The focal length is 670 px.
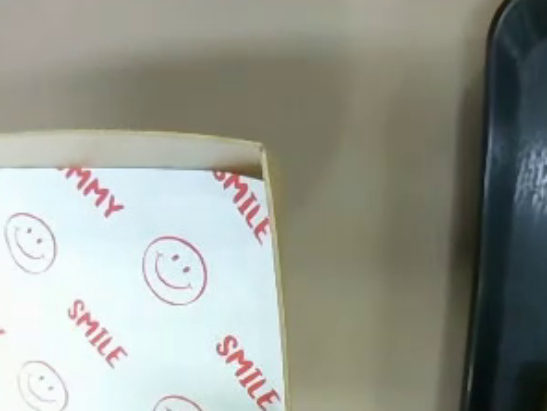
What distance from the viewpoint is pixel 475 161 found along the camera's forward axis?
27.8cm

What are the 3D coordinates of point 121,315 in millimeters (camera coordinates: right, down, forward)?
(-36, 25, 152)

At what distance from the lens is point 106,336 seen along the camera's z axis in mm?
153

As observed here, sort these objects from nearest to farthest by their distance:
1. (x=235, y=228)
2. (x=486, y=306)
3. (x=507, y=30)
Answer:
(x=235, y=228) → (x=507, y=30) → (x=486, y=306)

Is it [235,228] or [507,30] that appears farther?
[507,30]

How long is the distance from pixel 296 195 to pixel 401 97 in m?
0.062

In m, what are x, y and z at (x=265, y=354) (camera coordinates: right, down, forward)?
(-0.002, 0.033, 0.148)

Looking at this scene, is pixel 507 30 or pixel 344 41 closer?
pixel 507 30

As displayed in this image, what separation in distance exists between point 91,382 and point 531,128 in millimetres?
205

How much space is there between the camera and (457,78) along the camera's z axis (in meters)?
0.272

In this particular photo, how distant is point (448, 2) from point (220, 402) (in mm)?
195

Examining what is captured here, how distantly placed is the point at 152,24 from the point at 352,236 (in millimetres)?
128

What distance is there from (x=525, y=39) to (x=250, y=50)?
0.115 metres

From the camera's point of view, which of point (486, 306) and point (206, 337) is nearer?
point (206, 337)

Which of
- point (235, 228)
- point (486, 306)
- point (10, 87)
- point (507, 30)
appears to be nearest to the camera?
point (235, 228)

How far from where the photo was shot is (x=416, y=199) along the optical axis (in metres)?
0.285

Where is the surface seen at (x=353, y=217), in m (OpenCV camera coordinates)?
(0.035, 0.005, 0.290)

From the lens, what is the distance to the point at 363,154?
28.5 centimetres

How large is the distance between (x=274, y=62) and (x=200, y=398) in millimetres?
170

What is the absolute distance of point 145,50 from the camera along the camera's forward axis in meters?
0.290

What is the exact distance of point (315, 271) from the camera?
29.7cm

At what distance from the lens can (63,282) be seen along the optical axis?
153 millimetres

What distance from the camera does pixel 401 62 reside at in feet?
0.903
